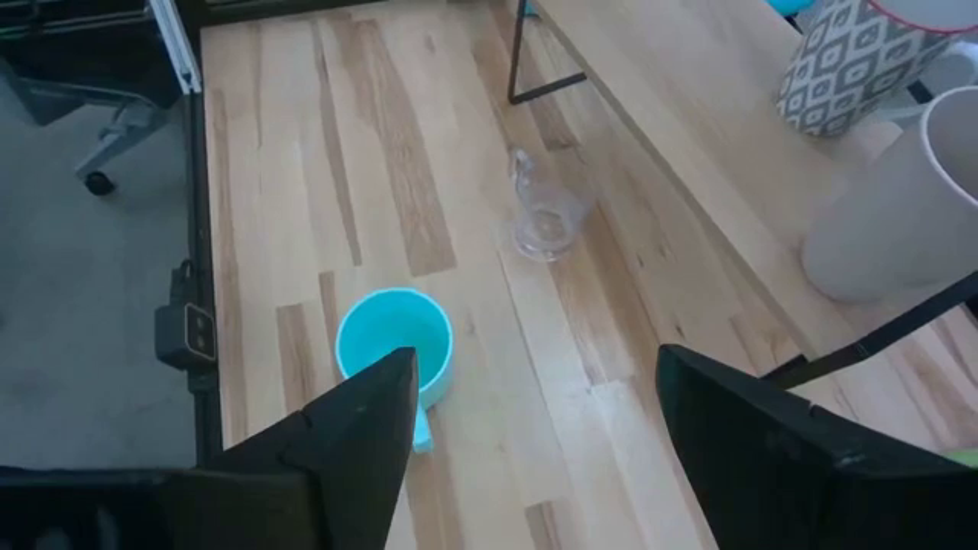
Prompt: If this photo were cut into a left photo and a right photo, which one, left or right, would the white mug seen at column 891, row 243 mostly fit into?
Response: right

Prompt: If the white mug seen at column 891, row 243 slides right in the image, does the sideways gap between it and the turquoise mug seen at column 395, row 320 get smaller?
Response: no

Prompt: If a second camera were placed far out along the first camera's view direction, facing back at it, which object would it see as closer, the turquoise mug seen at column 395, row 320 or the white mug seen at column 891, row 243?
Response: the turquoise mug

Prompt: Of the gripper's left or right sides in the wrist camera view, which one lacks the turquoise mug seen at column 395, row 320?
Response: right

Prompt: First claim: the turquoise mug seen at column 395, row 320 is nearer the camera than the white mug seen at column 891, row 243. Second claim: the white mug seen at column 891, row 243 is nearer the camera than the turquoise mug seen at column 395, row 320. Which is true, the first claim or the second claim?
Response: the second claim

